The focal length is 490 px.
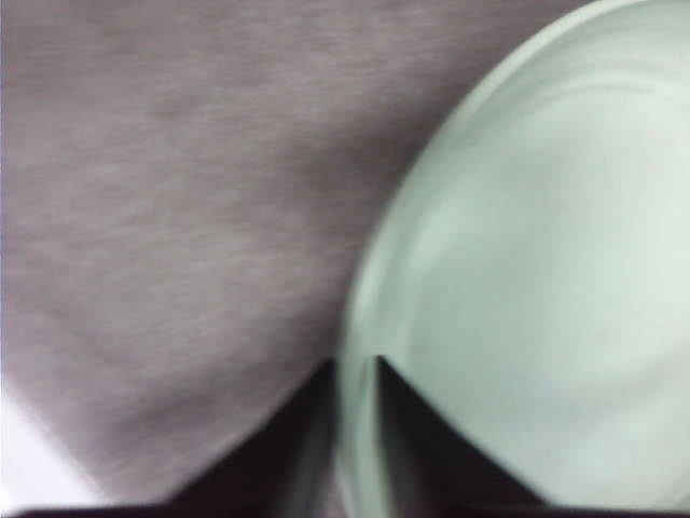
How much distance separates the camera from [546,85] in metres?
0.143

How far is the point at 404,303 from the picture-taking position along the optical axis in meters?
0.143

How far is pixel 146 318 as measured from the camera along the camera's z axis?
0.447 feet

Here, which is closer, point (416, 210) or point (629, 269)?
point (416, 210)

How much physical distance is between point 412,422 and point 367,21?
0.349ft

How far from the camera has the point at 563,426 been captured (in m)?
0.164

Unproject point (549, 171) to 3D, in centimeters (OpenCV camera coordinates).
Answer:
(6.0, -2.6, 15.0)

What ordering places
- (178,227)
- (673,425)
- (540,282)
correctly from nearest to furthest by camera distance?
(178,227) → (540,282) → (673,425)

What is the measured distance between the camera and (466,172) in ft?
0.465

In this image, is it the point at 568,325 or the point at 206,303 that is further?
the point at 568,325

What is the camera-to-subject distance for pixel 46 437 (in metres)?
0.135

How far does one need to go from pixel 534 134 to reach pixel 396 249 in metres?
0.054

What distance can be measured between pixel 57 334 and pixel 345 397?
7.9cm

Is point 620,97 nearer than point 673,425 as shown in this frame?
Yes

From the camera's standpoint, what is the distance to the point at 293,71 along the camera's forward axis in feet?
0.440

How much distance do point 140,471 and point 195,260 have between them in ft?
0.209

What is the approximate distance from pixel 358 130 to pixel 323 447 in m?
0.086

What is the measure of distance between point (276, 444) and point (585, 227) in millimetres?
122

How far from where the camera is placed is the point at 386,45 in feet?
0.451

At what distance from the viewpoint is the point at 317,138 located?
13.7cm

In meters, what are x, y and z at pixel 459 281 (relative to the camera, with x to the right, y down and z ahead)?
(0.032, 0.007, 0.147)

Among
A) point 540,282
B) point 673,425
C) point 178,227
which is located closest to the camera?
point 178,227

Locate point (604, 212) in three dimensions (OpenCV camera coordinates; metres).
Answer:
(0.080, -0.015, 0.158)
